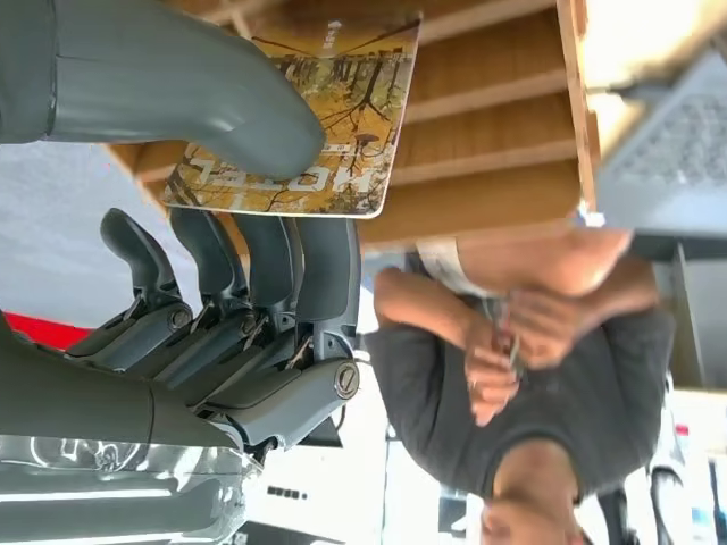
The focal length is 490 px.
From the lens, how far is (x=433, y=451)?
76.2 cm

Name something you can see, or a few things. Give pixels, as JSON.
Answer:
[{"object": "printed autumn-forest card", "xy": [365, 119]}]

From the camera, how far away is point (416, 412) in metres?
0.774

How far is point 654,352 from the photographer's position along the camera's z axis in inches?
28.12

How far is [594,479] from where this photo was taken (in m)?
0.715

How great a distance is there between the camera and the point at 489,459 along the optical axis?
73.2 centimetres

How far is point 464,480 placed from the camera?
29.29 inches
